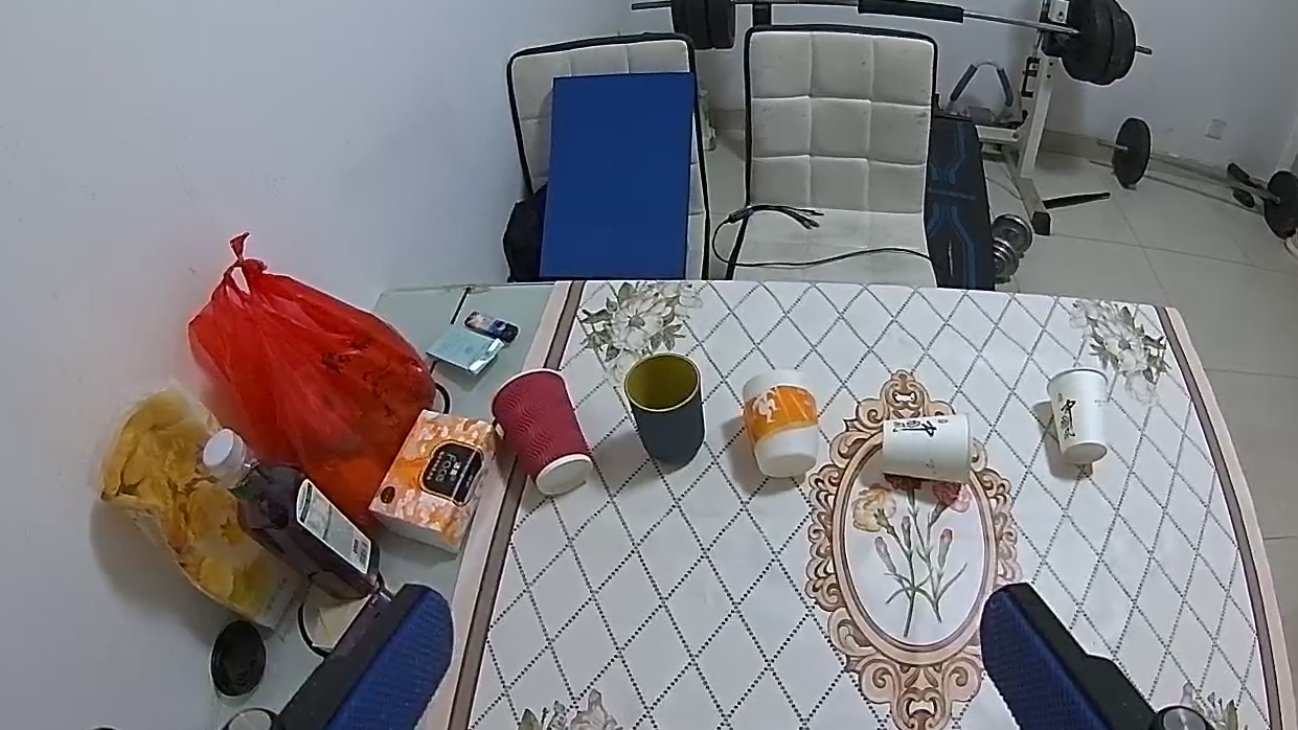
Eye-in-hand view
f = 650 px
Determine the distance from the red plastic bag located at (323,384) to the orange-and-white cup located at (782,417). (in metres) 0.48 metres
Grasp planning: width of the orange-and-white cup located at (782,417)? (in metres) 0.07 metres
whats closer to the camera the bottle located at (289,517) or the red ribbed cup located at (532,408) the bottle
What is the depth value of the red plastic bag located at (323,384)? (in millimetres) 587 millimetres
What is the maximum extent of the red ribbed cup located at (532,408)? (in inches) 5 inches
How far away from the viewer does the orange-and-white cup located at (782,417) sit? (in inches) 24 inches
